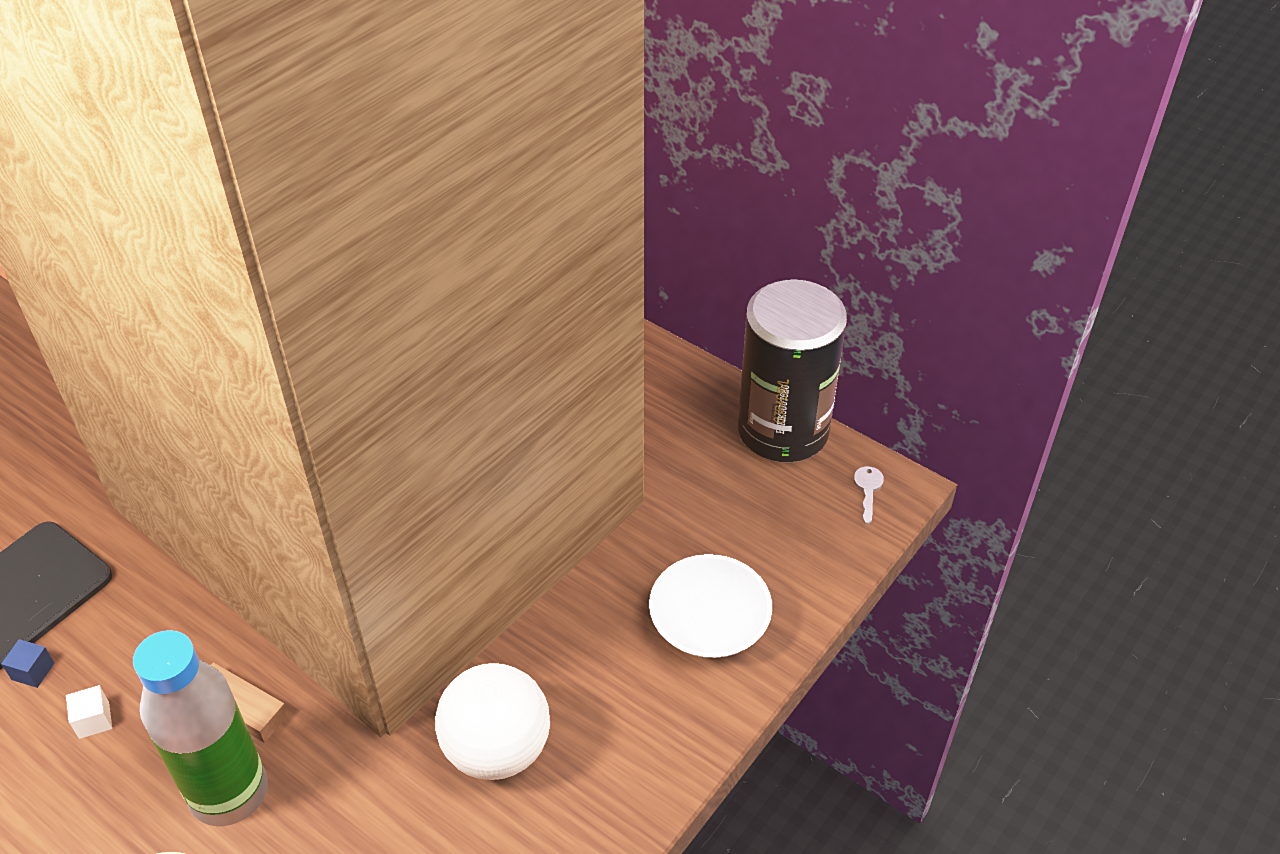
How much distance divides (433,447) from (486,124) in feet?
0.592

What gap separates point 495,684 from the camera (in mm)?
792

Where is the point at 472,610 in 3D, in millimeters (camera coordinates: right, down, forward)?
(-102, 112, 846)

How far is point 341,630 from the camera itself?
2.513ft

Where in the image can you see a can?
[790,369]

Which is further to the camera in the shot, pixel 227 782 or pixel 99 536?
pixel 99 536

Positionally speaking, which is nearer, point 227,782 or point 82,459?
point 227,782

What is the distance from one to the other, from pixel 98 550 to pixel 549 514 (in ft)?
1.048

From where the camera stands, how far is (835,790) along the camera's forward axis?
1.691 metres

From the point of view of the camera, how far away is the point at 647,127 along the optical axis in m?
1.206

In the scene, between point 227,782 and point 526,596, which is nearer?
point 227,782

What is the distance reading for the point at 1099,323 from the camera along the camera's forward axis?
2227mm

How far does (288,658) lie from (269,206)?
416 mm

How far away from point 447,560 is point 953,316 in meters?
0.514

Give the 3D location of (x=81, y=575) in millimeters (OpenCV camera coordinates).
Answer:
(-367, 98, 913)

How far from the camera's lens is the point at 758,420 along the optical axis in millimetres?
960

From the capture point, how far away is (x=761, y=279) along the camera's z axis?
1.235m

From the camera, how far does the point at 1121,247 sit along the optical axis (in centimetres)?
234.8
